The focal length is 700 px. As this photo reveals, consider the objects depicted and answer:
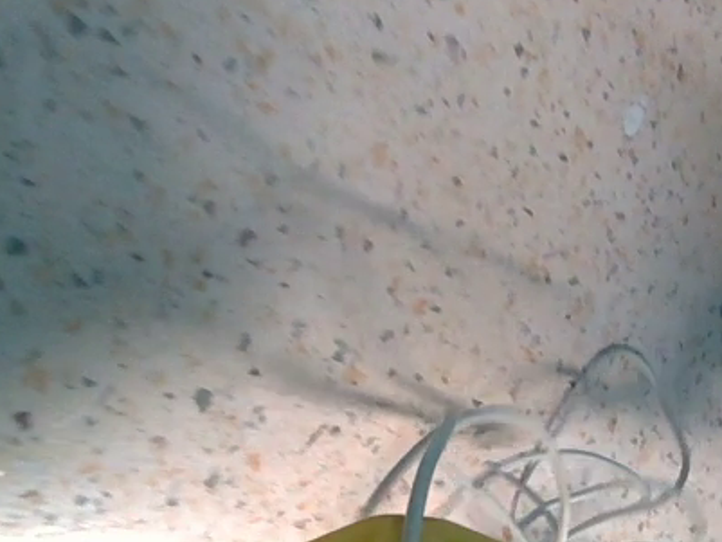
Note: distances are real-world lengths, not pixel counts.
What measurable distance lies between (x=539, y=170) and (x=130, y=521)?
0.348ft

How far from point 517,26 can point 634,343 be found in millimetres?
89

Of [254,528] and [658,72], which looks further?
[658,72]

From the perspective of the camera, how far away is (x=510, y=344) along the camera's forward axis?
6.19 inches

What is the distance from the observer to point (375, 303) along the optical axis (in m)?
0.136

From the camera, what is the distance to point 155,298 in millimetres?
114

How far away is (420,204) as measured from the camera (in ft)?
0.449

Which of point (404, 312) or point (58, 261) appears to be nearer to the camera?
point (58, 261)

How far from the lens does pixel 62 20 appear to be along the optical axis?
10.0 cm

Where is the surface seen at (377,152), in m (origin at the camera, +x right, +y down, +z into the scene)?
(0.003, -0.022, 0.130)

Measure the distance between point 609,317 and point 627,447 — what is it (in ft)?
0.137

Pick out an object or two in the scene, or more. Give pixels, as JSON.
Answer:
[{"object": "thin white cable", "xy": [587, 472]}]

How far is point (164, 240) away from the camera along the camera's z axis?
11.3 cm

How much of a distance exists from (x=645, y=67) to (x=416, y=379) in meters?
0.091

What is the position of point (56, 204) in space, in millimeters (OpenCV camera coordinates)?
(-44, -10, 104)

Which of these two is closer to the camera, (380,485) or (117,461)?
(117,461)

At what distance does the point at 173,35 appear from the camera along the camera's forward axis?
0.353 feet

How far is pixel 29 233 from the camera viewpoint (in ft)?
0.336
